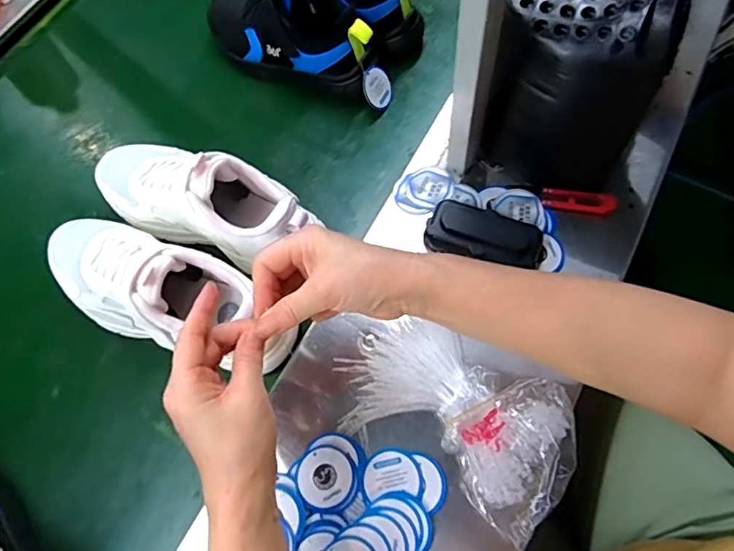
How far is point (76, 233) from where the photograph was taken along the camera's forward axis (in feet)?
1.707

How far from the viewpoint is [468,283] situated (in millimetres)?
354

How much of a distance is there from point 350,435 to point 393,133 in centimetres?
33.7

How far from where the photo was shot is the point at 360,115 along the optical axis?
0.624m

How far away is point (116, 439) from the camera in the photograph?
0.507 meters

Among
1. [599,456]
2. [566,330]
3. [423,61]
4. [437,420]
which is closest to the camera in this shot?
[566,330]

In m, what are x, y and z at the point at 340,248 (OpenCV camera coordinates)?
(-0.018, -0.019, 0.365)

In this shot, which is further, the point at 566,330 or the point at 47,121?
the point at 47,121

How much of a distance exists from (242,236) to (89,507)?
274mm

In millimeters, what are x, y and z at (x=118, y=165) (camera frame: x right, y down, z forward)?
(-263, -117, 556)

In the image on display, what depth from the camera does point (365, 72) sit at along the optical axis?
23.29 inches

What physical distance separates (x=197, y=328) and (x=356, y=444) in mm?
177

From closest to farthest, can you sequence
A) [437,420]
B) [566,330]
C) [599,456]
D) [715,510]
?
[566,330] → [437,420] → [715,510] → [599,456]

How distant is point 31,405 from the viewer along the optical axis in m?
0.525

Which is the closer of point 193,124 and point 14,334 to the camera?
point 14,334

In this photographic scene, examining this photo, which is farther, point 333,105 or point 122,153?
point 333,105

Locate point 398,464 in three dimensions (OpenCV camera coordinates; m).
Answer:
(0.026, 0.154, 0.445)

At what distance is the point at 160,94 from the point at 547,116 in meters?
0.472

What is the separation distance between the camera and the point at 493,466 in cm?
42.4

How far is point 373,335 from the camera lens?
495 mm

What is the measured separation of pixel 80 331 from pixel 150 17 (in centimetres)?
43.5

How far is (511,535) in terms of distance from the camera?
0.399 m

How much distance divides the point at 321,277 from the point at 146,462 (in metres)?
0.276
